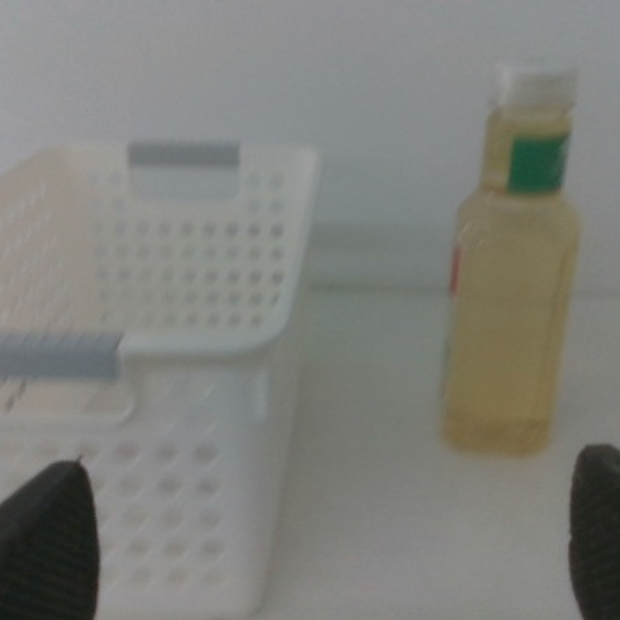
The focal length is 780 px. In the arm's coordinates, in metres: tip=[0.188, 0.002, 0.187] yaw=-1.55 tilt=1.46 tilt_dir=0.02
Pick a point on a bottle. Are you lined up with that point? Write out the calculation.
Bottle: pixel (517, 233)
Spot straight below the gripper: below the image
Gap right in the image: about 0.101 m
Gap up in the image: about 0.265 m
Image right, in the arm's axes = (cos(yaw), sin(yaw)) = (cos(-1.55), sin(-1.55)) = (0.021, -1.000)
Image up, in the arm's axes = (-sin(yaw), cos(yaw)) = (1.000, 0.021)
Move = gap right * image right + gap up * image up = 0.101 * (0.021, -1.000) + 0.265 * (1.000, 0.021) = (0.267, -0.095) m
Goal = tip + move = (0.188, 0.002) + (0.267, -0.095) = (0.455, -0.093) m
Length of the move = sqrt(0.267^2 + (-0.095)^2) = 0.283 m
Lined up (within 0.02 m)? 0.283 >= 0.02, so no
